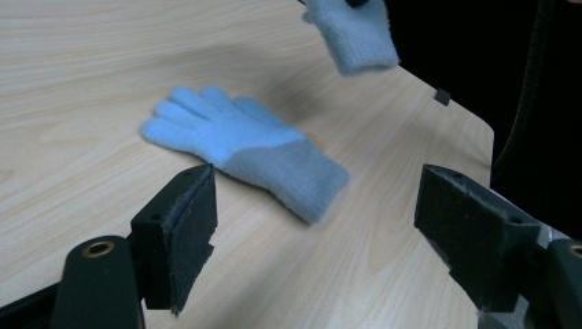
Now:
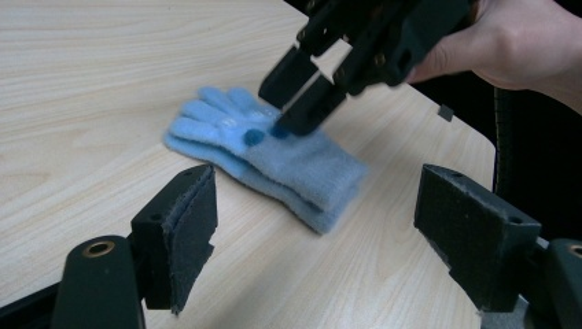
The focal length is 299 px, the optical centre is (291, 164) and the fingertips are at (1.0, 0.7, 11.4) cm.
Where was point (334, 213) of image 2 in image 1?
[323, 201]
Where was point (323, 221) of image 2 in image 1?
[312, 210]
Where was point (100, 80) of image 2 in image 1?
[73, 70]
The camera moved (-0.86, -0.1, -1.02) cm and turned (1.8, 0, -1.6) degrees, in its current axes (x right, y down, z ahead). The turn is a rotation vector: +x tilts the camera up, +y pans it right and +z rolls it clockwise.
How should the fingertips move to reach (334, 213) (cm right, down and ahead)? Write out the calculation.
In image 1: (323, 201)
Lens distortion: small
Without the rotation = (323, 201) rotated by (-1.8, 0, 1.6) degrees = (322, 211)
Shift in x = 322 - 334 = -12 px
Pixels from centre = 322 - 291 = 31 px
Depth = (focal length * move right - pixels from centre * move ahead) / shift = (299 * (-0.86) - 31 * (-1.02)) / (-12) = (-257.14 - (-31.62)) / (-12) = -225.52 / (-12) = 18.8 cm
Right of the camera = (x - centre x) * depth / focal length = (334 - 291) * 18.8 / 299 = 2.7 cm
Down from the camera = (y - centre y) * depth / focal length = (213 - 164) * 18.8 / 299 = 3.1 cm
From the fingertips = (right, down, depth) - fingertips = (2.7, 3.1, 18.8) - (1.0, 0.7, 11.4) = (1.7, 2.4, 7.4) cm
Would the fingertips close on that exact spot? no
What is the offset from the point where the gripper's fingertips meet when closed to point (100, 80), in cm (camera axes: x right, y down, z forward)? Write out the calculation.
In image 1: (73, 70)
Lens distortion: small
Without the rotation = (73, 70) rotated by (-1.8, 0, 1.6) degrees = (78, 74)
Shift in x = 78 - 100 = -22 px
Pixels from centre = 78 - 291 = -213 px
Depth = (focal length * move right - pixels from centre * move ahead) / shift = (299 * (-0.86) - (-213) * (-1.02)) / (-22) = (-257.14 - 217.26) / (-22) = -474.4 / (-22) = 21.6 cm
Right of the camera: about -13.9 cm
Down from the camera: about -6.2 cm
From the fingertips = (right, down, depth) - fingertips = (-13.9, -6.2, 21.6) - (1.0, 0.7, 11.4) = (-14.9, -6.9, 10.2) cm
Would the fingertips close on that exact spot? no
